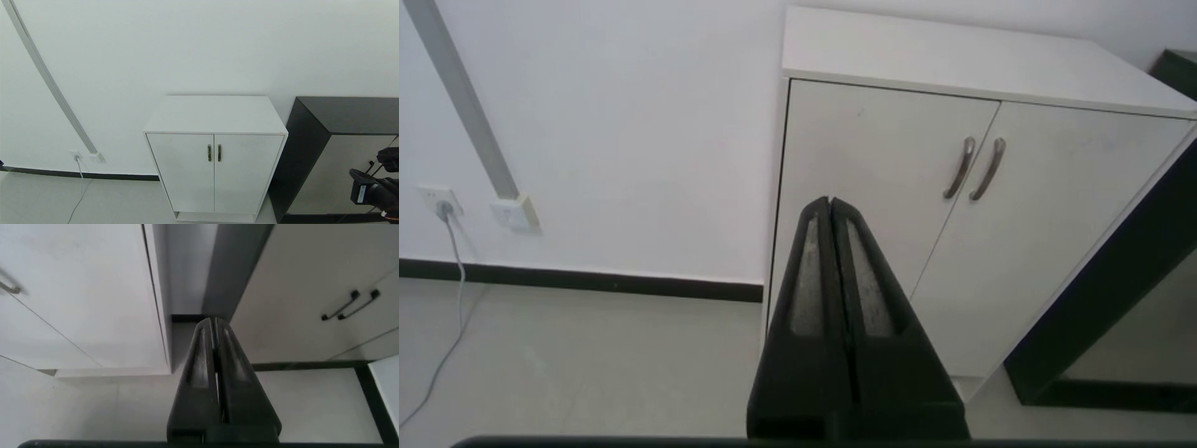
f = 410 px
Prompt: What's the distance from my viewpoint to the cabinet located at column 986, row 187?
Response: Roughly 20.2 inches.

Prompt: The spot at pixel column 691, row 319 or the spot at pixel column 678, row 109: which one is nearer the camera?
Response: The spot at pixel column 678, row 109 is in front.

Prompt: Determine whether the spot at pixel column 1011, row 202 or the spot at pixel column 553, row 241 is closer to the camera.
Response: The spot at pixel column 1011, row 202 is the nearer one.

